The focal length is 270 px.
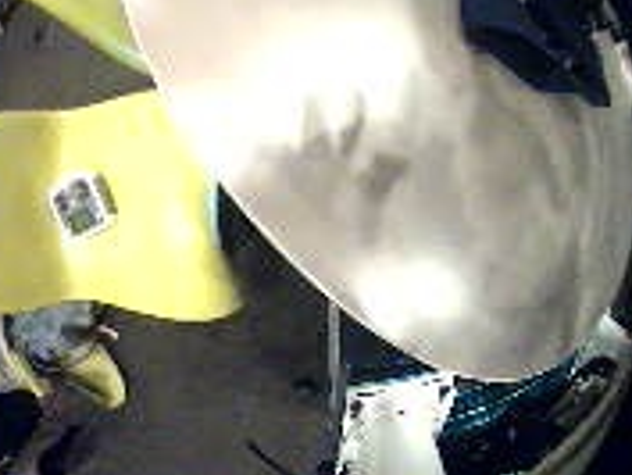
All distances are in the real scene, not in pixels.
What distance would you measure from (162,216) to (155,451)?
1605 millimetres

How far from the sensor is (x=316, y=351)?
42.59 inches

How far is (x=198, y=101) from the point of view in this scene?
0.529ft

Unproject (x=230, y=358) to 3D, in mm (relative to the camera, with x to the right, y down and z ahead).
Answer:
(-317, 518, 1049)

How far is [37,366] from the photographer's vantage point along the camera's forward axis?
608mm

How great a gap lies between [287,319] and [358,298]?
0.881m

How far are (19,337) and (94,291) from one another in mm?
626

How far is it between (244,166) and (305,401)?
1.228 metres

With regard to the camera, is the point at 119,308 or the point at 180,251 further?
the point at 119,308

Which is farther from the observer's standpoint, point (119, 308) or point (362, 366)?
point (119, 308)

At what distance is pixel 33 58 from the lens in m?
0.640

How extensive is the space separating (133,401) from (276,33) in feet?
5.320

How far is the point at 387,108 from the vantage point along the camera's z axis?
0.178 m

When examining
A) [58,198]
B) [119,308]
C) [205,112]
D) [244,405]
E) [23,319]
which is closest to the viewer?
[205,112]

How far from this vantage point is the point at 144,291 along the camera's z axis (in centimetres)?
49.6

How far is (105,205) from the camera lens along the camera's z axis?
1.440ft

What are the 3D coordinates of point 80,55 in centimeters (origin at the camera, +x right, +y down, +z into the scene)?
(-97.2, -86.5, 70.9)

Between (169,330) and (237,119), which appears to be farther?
(169,330)

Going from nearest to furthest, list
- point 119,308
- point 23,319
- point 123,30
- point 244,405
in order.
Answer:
point 123,30 → point 23,319 → point 119,308 → point 244,405

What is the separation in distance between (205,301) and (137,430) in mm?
1354

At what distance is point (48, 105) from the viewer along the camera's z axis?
0.718 metres

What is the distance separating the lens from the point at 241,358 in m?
1.052

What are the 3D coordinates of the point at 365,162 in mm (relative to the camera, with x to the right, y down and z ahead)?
(35, -48, 184)
